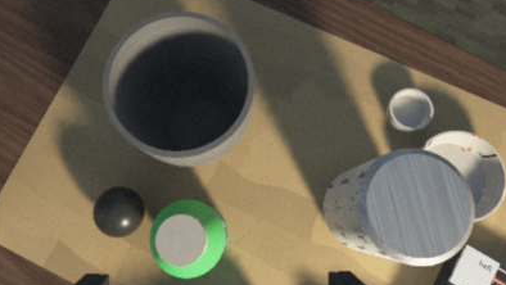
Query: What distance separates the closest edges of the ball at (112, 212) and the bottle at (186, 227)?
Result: 1.8 cm
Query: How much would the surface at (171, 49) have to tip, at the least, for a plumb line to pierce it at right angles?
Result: 87 degrees
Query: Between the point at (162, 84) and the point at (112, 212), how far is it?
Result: 10.4 cm
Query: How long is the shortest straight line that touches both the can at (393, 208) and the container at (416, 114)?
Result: 4.0 cm
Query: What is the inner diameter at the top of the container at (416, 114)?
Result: 3.2 cm
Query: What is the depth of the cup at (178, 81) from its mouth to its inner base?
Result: 12.9 cm
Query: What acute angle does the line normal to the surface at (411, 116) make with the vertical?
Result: 0 degrees
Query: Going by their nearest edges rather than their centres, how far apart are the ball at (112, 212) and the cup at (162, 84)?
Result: 3.9 cm
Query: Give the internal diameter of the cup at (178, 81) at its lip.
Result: 8.2 cm
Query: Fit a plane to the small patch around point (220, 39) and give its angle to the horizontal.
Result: 89 degrees
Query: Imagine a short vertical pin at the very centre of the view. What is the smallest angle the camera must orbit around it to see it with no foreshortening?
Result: 81 degrees
